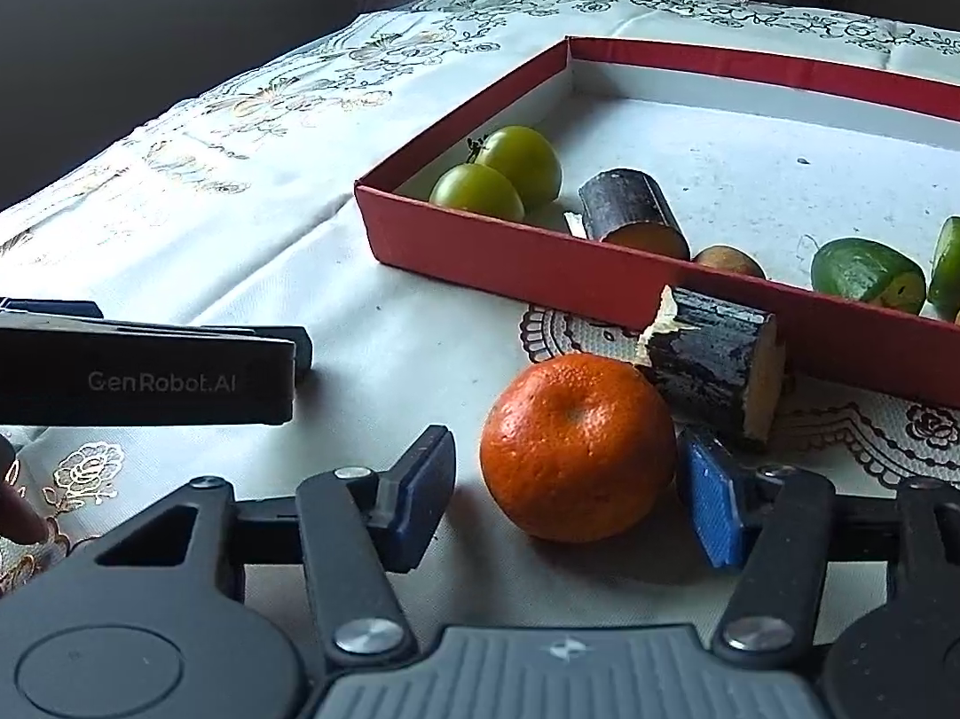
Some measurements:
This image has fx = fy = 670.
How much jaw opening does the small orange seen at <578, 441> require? 44 millimeters
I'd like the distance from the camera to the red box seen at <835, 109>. 314 millimeters
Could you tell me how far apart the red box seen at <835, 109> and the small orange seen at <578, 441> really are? 254 millimeters
